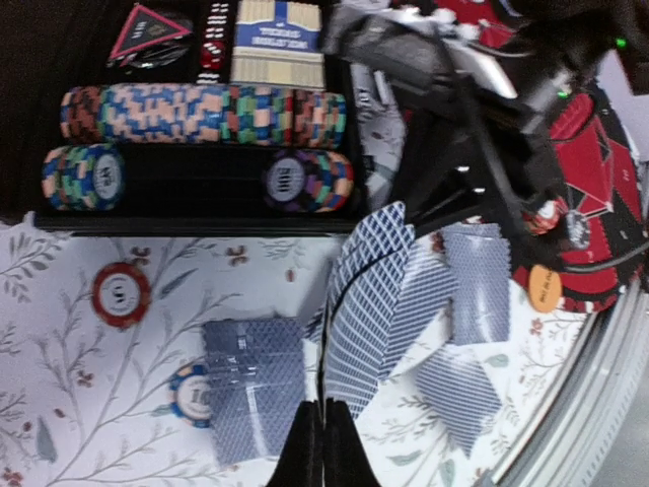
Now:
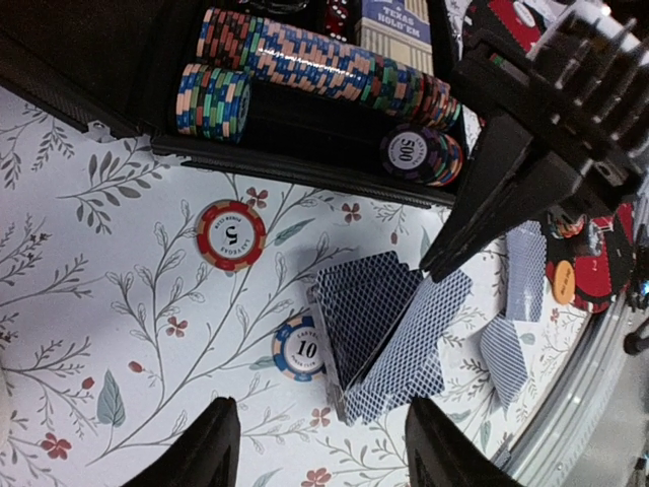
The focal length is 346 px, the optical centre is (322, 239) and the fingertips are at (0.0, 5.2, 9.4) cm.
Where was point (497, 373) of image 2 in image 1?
[452, 407]
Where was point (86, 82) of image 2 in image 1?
out of view
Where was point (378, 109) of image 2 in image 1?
[247, 142]
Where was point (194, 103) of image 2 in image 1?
[56, 186]
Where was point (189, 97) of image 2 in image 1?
[52, 182]
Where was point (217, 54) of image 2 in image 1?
[79, 132]
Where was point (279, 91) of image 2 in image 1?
[148, 149]
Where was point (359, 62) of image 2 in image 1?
[210, 101]
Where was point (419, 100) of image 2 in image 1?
[287, 122]
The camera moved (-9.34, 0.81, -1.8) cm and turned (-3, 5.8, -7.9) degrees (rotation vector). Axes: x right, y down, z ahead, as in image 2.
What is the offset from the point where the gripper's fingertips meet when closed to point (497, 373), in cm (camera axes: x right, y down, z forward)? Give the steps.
Match in image 1: (452, 407)
Lens distortion: too large to triangulate
Depth ≈ 25.6 cm
Right of the camera ≈ 15.1 cm
Down from the camera ≈ 11.5 cm
From the fingertips = (right, down, depth) - fingertips = (15.1, 11.5, 25.6) - (0.0, 5.2, 9.4) = (15.1, 6.3, 16.2) cm
If I closed now, would that point be between the fingertips? no
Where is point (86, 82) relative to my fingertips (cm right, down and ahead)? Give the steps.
Match in image 1: out of view, so can't triangulate
Depth ≈ 11.4 cm
Right of the camera ≈ -10.1 cm
Down from the camera ≈ -6.7 cm
From the fingertips = (right, down, depth) - fingertips = (-10.1, -6.7, 11.4) - (0.0, 5.2, 9.4) = (-10.1, -11.9, 2.0) cm
If I closed now, would that point be between the fingertips? no
